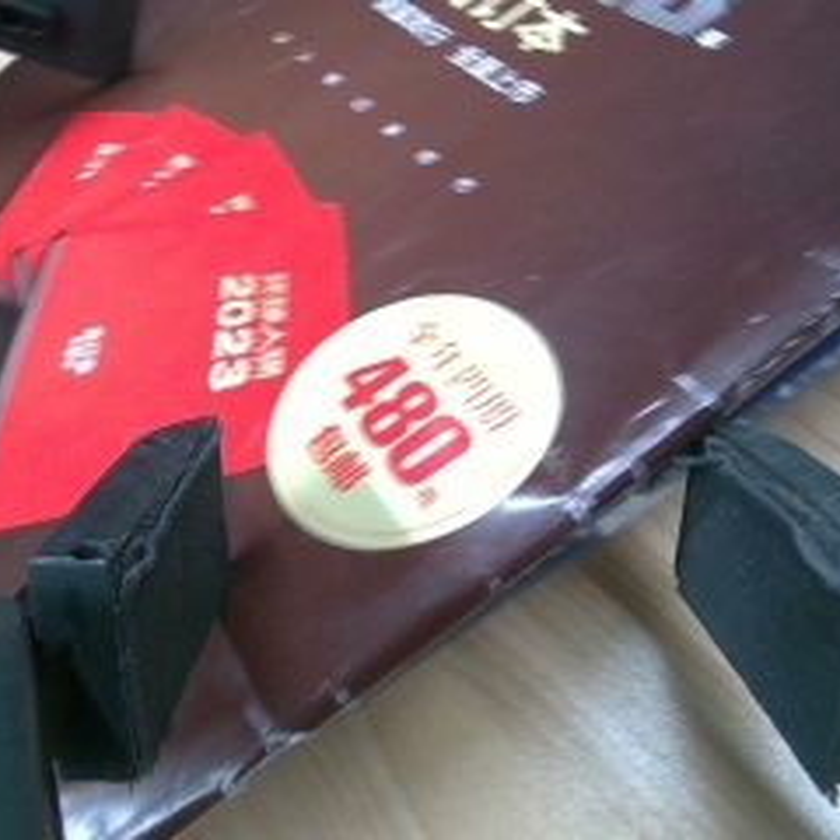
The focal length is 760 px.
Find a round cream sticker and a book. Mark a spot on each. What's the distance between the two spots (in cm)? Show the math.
Round cream sticker: at (421, 400), depth ≈ 11.5 cm
Book: at (631, 183), depth ≈ 12.5 cm
Offset in the image plane ≈ 5.0 cm
Depth offset = 12.5 - 11.5 = 1.0 cm
Total distance = √(offset in the image plane² + depth offset²) = √(5.0² + 1.0²) = 5.1 cm
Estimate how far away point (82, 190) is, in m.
0.169
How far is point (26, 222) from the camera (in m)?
0.169
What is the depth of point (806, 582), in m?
0.072
